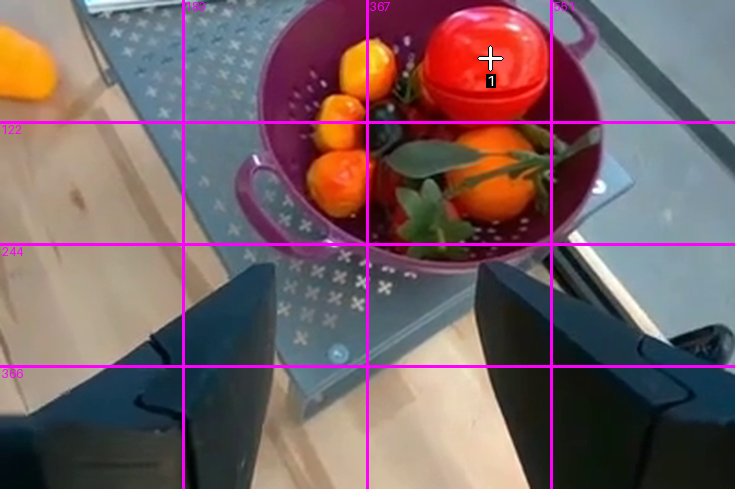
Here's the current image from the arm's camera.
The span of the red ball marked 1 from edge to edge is 0.054 m.
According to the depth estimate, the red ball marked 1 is 0.252 m from the camera.
